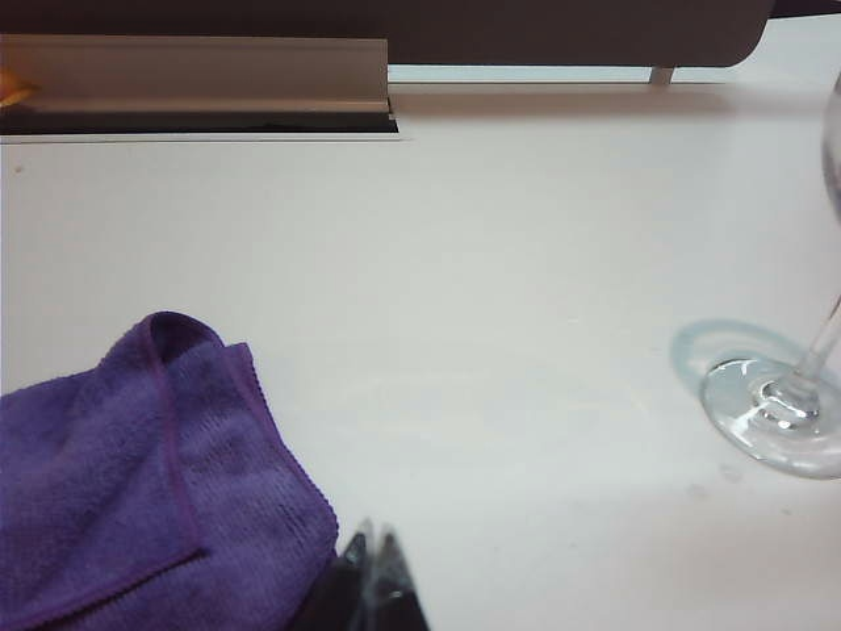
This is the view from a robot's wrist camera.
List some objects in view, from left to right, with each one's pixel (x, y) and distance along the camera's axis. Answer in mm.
purple cloth: [157, 487]; 210 mm
clear wine glass: [787, 418]; 270 mm

